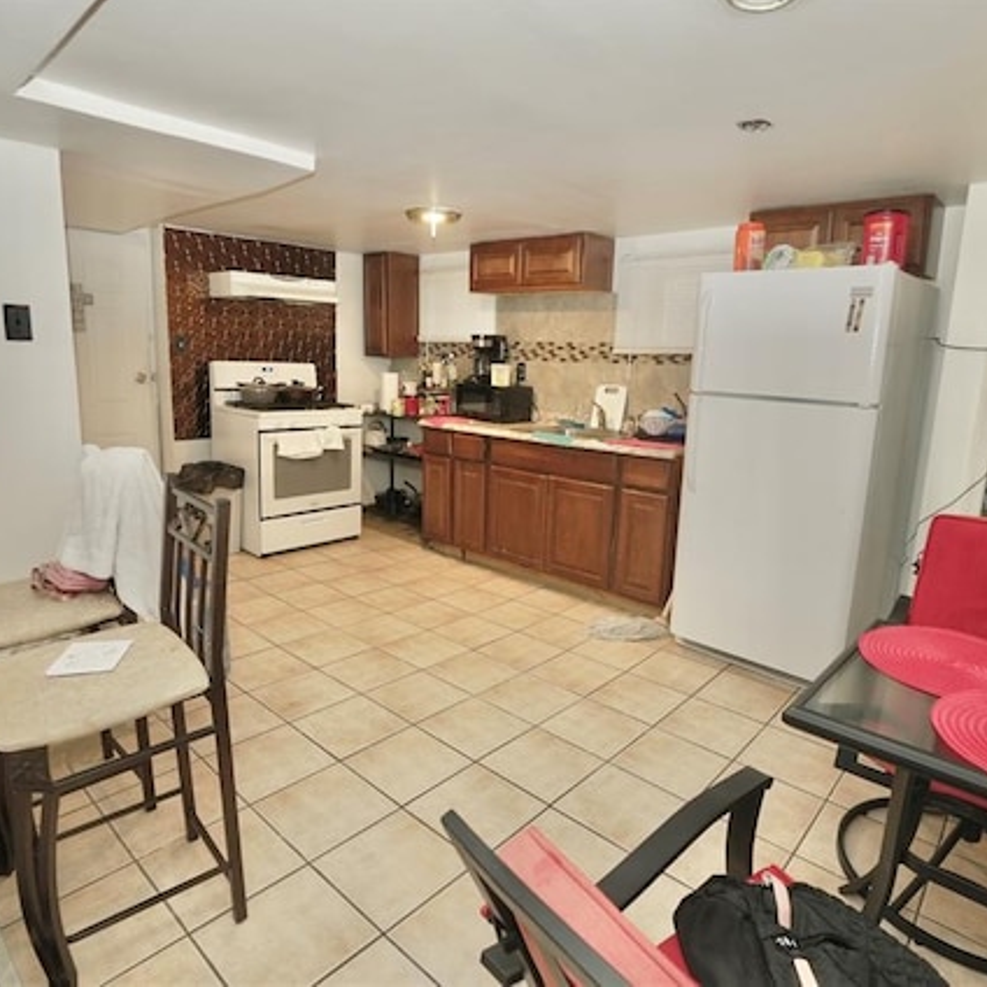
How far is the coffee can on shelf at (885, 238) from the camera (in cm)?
265.2
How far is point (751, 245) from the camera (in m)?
2.94
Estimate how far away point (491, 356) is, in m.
4.77
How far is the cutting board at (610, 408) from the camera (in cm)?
421.5
